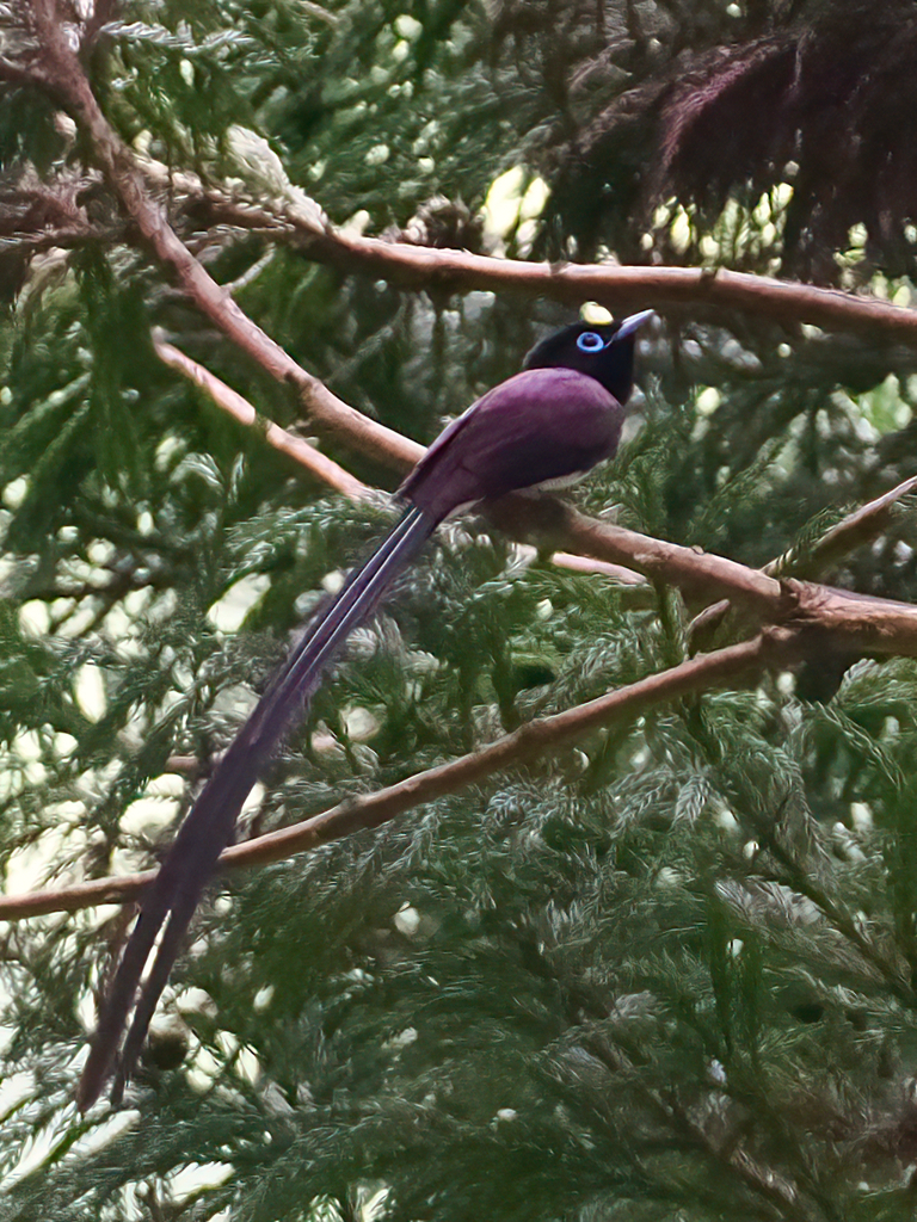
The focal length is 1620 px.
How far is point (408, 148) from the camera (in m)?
0.707
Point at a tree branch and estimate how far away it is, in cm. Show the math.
Location: (268, 426)
Endpoints: (153, 341), (365, 498)
Apparent size = sqrt((365 - 153)**2 + (498 - 341)**2) = 264 px
Physical size ~ 10.3 cm
Distance from the camera = focal length * physical size / apparent size = 1620 * 10.3 / 264 = 63.2 cm
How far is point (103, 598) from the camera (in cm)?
70.0
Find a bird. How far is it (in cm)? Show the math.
Location: (437, 488)
Endpoints: (77, 1099), (645, 310)
Apparent size = sqrt((645 - 77)**2 + (1099 - 310)**2) = 972 px
Physical size ~ 35.5 cm
Distance from the camera = focal length * physical size / apparent size = 1620 * 35.5 / 972 = 59.2 cm
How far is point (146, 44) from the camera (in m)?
0.587
